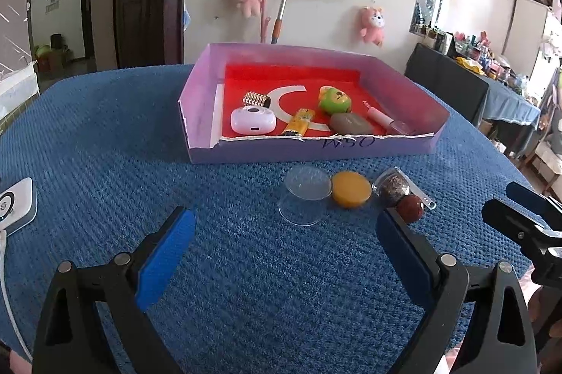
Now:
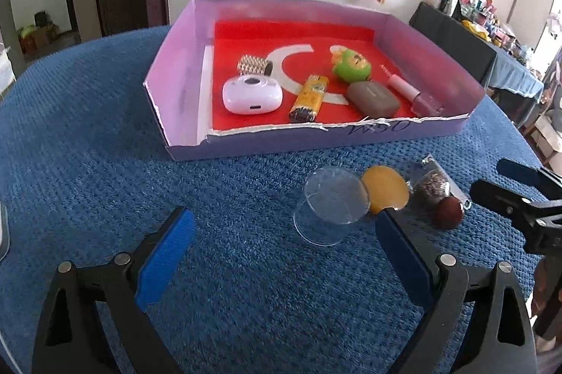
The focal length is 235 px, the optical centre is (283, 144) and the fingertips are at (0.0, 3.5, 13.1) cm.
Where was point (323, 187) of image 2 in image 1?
[299, 178]
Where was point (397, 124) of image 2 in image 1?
[363, 140]
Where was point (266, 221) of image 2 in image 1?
[257, 206]
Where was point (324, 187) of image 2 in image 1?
[299, 177]
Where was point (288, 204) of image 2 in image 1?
[275, 196]
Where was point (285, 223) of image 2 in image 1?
[271, 208]
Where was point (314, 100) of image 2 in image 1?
[301, 126]
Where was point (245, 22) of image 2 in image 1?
[251, 66]
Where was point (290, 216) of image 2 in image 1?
[276, 203]
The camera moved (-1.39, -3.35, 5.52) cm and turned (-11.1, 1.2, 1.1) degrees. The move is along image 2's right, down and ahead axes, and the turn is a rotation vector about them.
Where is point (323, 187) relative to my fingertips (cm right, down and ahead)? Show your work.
In image 1: (299, 178)
Lens distortion: small
With the camera's turn undone = (299, 178) rotated by (11.1, -1.2, -1.1) degrees = (294, 132)
Disparity in y = 132 − 187 = -55 px
Pixels from centre = 132 − 144 = -12 px
Depth = (focal length × move down − pixels from centre × move ahead) / disparity = (235 × (-3.35) − (-12) × 5.52) / (-55) = (-787.25 − (-66.24)) / (-55) = -721.01 / (-55) = 13.1 cm
Right of the camera = (x − centre x) × depth / focal length = (323 − 283) × 13.1 / 235 = 2.2 cm
Down from the camera = (y − centre y) × depth / focal length = (187 − 144) × 13.1 / 235 = 2.4 cm
From the fingertips = (right, down, depth) − fingertips = (2.2, 2.4, 13.1) − (0.0, 3.5, 13.1) = (2.2, -1.1, 0.0) cm
Between the fingers? maybe
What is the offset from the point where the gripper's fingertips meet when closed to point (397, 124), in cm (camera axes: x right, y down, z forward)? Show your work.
In image 1: (363, 140)
Lens distortion: too large to triangulate
Depth ≈ 16.8 cm
Right of the camera ≈ 8.9 cm
Down from the camera ≈ -1.6 cm
From the fingertips = (right, down, depth) − fingertips = (8.9, -1.6, 16.8) − (0.0, 3.5, 13.1) = (8.9, -5.1, 3.7) cm
Between the fingers? no
